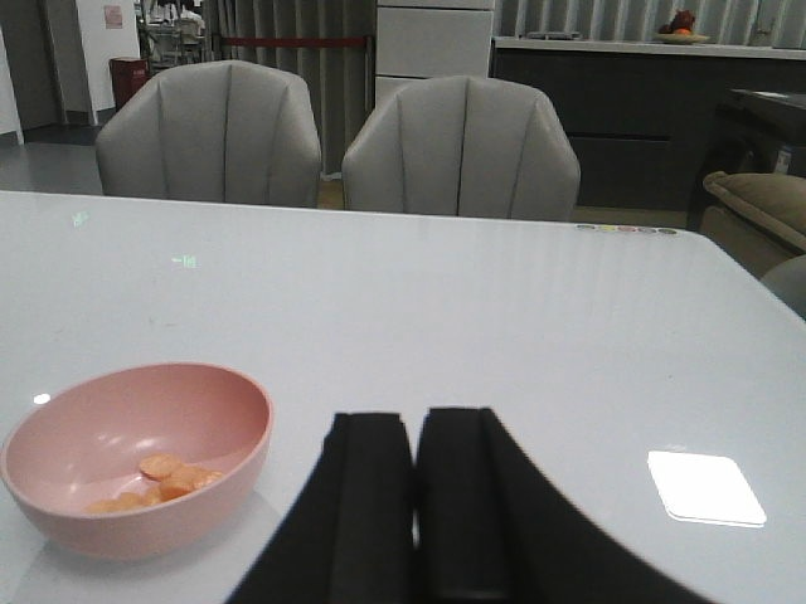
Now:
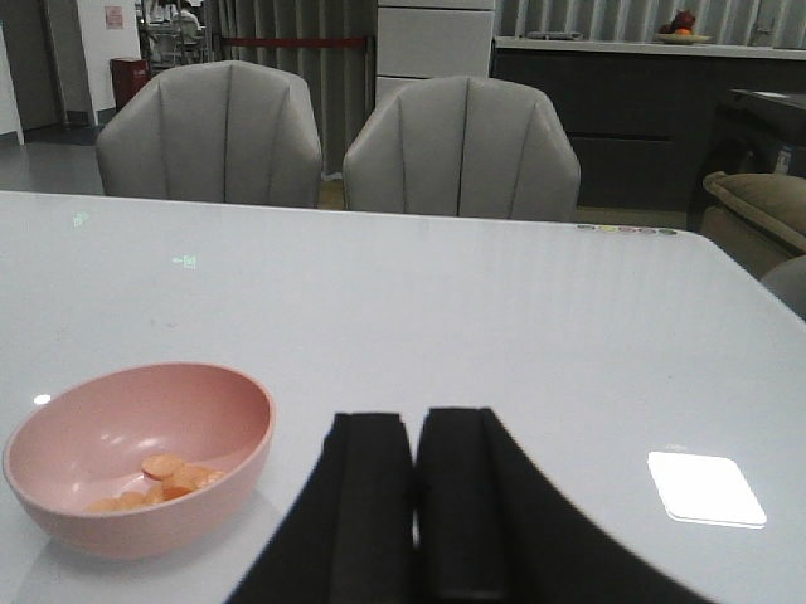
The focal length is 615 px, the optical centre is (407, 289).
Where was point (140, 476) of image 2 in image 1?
[138, 476]
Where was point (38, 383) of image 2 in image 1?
[37, 383]
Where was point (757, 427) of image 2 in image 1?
[757, 427]
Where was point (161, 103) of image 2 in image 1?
[161, 103]
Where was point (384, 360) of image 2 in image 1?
[383, 360]
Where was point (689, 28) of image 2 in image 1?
[689, 28]
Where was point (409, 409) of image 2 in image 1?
[409, 409]
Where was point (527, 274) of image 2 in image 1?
[526, 274]
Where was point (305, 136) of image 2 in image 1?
[304, 136]
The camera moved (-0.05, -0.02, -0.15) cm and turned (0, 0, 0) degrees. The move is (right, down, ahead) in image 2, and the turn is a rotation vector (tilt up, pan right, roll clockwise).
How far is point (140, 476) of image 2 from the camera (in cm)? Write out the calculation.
Match in image 1: (138, 476)
Lens distortion: small
Without the rotation = (138, 476) rotated by (0, 0, 0) degrees = (138, 476)
Parallax in x = 138 − 140 = -2 px, too small to triangulate
Depth ≈ 37.5 cm
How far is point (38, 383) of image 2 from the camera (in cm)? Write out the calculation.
Match in image 1: (37, 383)
Lens distortion: small
Without the rotation = (37, 383) rotated by (0, 0, 0) degrees = (37, 383)
Parallax in x = 37 − 38 = -1 px, too small to triangulate
Depth ≈ 47.7 cm
